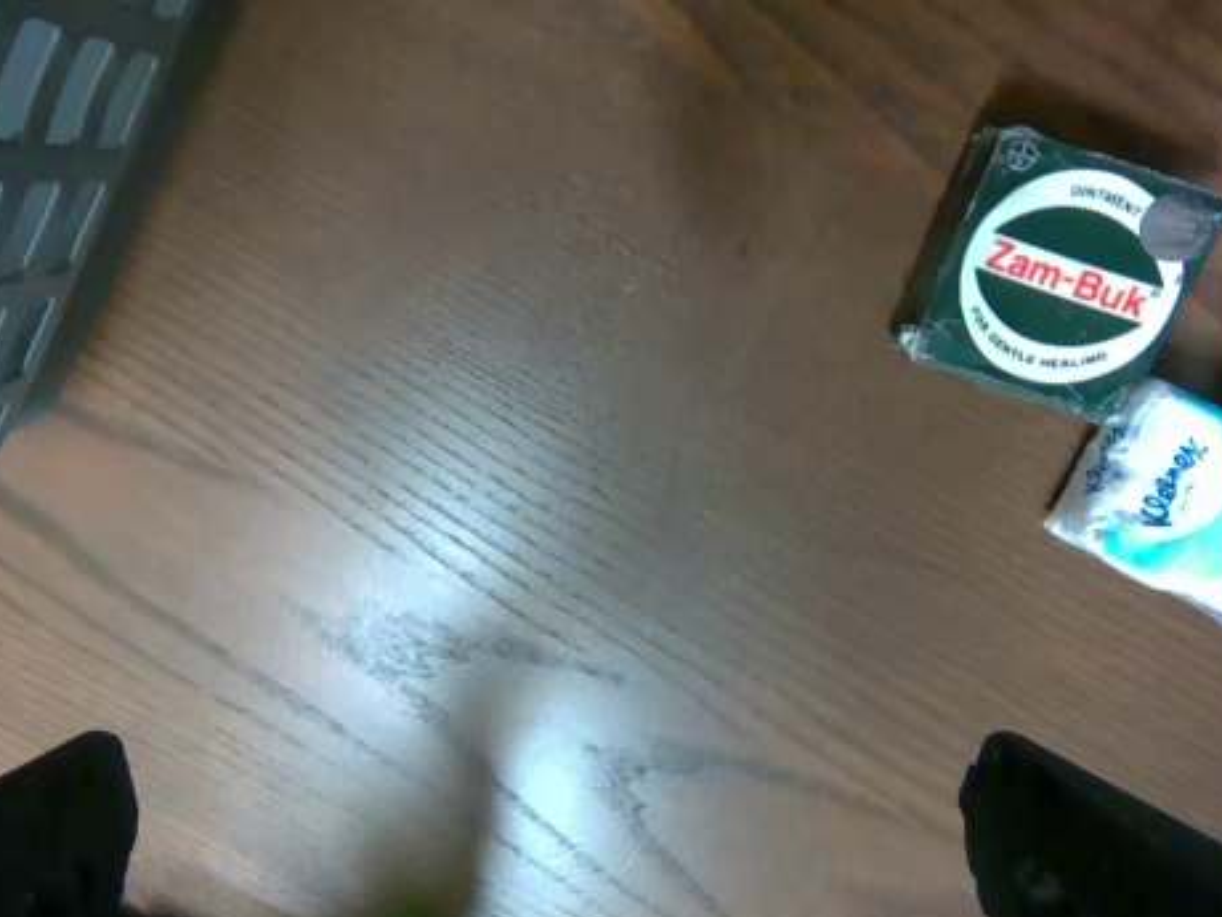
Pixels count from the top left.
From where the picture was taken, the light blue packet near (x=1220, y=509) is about 9.2 inches away.
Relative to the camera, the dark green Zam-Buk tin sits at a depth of 9.0 inches.
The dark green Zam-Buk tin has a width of 2.6 inches.
